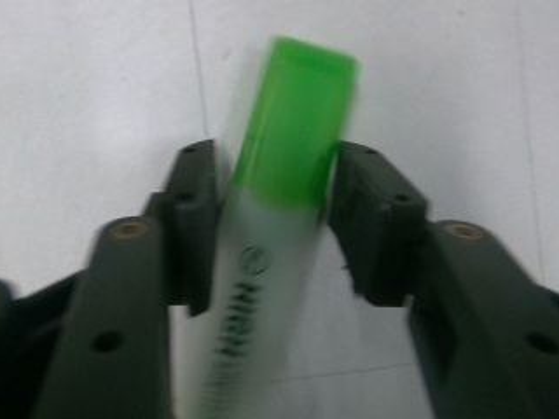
### Range to the point at 203,238? Answer in meters.
Measured from the camera, the point at 203,238 is 0.075 meters away.

### From the camera, how far is the highlighter at 273,219? Answer in meters.
The distance between the camera and the highlighter at 273,219 comes out to 0.097 meters.

### Depth to the point at 168,54, please. Answer in meters.
The depth of the point at 168,54 is 0.106 meters.

